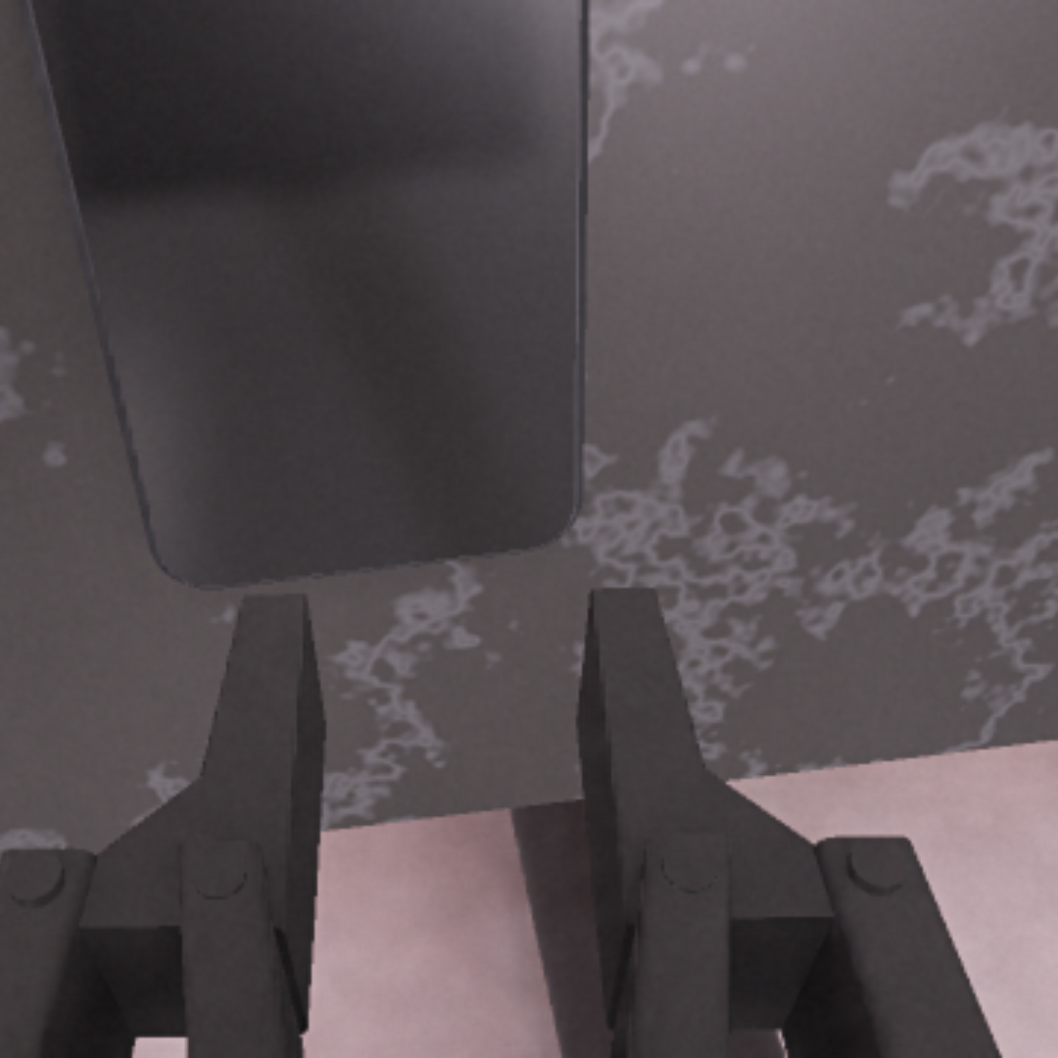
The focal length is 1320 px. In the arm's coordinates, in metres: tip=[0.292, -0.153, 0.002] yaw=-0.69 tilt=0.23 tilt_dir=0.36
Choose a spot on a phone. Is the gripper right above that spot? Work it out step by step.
Phone: pixel (330, 271)
Going straight down, the gripper lands at: (382, 301)
Gap right in the image ~ -0.008 m
Gap up in the image ~ 0.005 m
Image right, in the arm's axes = (cos(yaw), sin(yaw)) = (cos(-0.69), sin(-0.69)) = (0.771, -0.637)
Image up, in the arm's axes = (-sin(yaw), cos(yaw)) = (0.637, 0.771)
Move = gap right * image right + gap up * image up = -0.008 * (0.771, -0.637) + 0.005 * (0.637, 0.771) = (-0.003, 0.009) m
Goal = tip + move = (0.292, -0.153) + (-0.003, 0.009) = (0.289, -0.144) m
Length of the move = sqrt((-0.003)**2 + 0.009**2) = 0.009 m
Lined up (within 0.02 m)? 0.009 < 0.02, so yes
